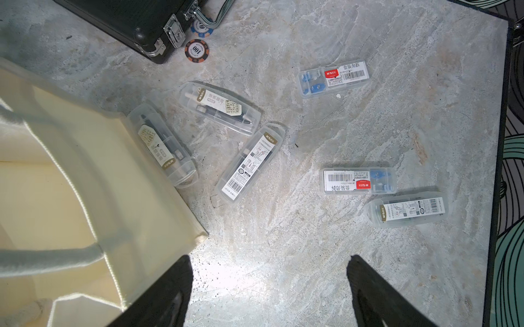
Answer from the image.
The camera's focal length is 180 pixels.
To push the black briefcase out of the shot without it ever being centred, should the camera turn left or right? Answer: Right.
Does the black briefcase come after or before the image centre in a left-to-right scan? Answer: Before.
